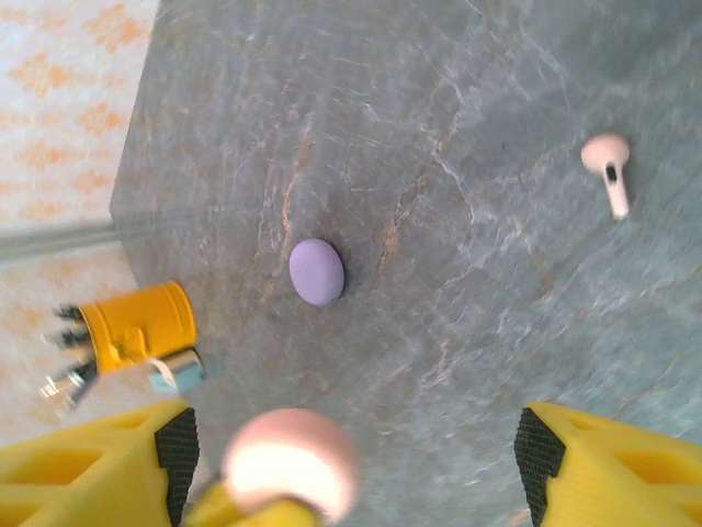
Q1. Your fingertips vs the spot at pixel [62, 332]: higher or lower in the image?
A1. lower

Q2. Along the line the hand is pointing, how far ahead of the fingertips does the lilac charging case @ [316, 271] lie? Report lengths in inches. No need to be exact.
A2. 8 in

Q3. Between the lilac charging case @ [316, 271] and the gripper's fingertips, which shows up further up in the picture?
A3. the lilac charging case @ [316, 271]

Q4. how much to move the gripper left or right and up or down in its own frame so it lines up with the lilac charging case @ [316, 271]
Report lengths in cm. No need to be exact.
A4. left 3 cm, then down 7 cm

